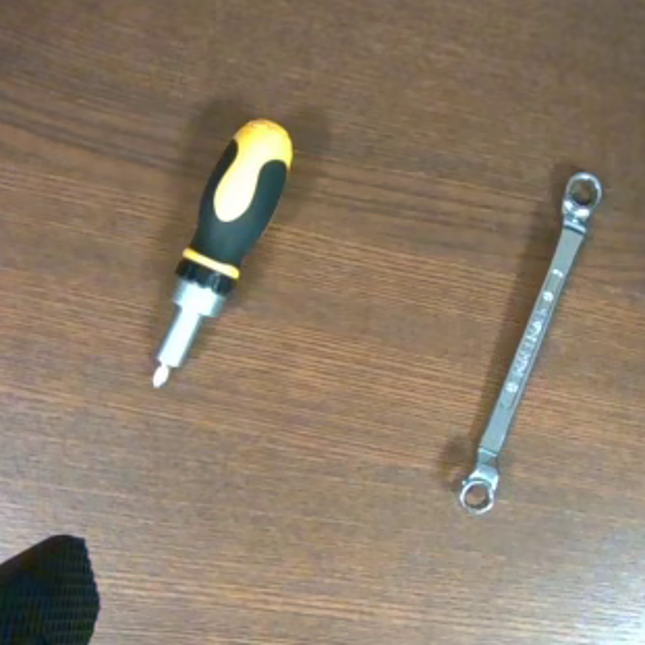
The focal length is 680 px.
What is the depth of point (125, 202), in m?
0.29
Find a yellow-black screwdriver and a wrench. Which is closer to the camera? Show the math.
Yellow-black screwdriver: at (241, 193), depth ≈ 27.1 cm
Wrench: at (583, 193), depth ≈ 32.6 cm
Depths: 27.1 < 32.6
Closer to the camera: yellow-black screwdriver
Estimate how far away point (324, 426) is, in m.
0.30
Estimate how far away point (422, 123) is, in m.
0.32
